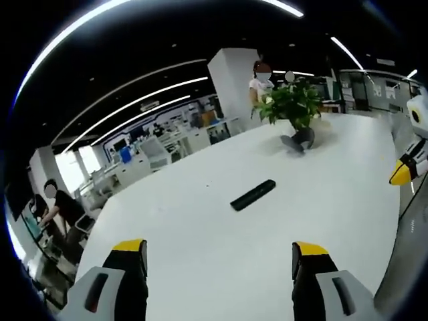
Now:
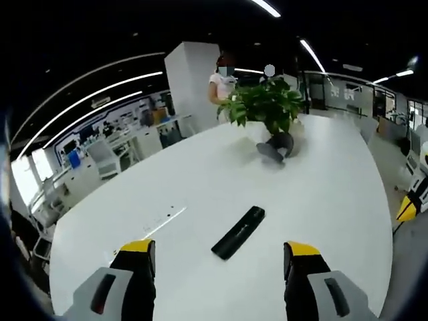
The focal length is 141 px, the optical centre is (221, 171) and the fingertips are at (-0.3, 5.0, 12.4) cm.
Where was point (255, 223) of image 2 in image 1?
[266, 190]
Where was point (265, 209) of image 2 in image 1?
[278, 183]
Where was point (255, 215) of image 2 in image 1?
[267, 185]
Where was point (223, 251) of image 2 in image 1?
[239, 206]
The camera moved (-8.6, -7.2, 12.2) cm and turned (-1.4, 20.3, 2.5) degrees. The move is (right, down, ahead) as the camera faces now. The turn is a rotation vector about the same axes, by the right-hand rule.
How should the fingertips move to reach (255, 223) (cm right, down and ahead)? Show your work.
Match in image 1: (266, 190)
Lens distortion: small
With the camera's turn undone = (266, 190) rotated by (1.4, -20.3, -2.5) degrees = (215, 185)
Disparity in x = 215 - 255 = -40 px
Pixels from centre = 215 - 221 = -6 px
Depth = (focal length * move right - pixels from centre * move ahead) / disparity = (141 * (-8.6) - (-6) * 12.2) / (-40) = (-1212.6 - (-73.2)) / (-40) = -1139.4 / (-40) = 28.5 cm
Right of the camera ≈ 7.3 cm
Down from the camera ≈ 11.2 cm
Offset = (right, down, depth) - fingertips = (7.3, 11.2, 28.5) - (-0.3, 5.0, 12.4) = (7.6, 6.2, 16.1) cm
Would closing now pinch that exact spot? no
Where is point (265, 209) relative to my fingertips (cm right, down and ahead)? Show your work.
Match in image 1: (278, 183)
Lens distortion: small
With the camera's turn undone = (278, 183) rotated by (1.4, -20.3, -2.5) degrees = (226, 177)
Disparity in x = 226 - 265 = -39 px
Pixels from centre = 226 - 221 = 5 px
Depth = (focal length * move right - pixels from centre * move ahead) / disparity = (141 * (-8.6) - 5 * 12.2) / (-39) = (-1212.6 - 61) / (-39) = -1273.6 / (-39) = 32.7 cm
Right of the camera ≈ 10.9 cm
Down from the camera ≈ 9.3 cm
Offset = (right, down, depth) - fingertips = (10.9, 9.3, 32.7) - (-0.3, 5.0, 12.4) = (11.2, 4.3, 20.3) cm
Would closing now pinch that exact spot? no
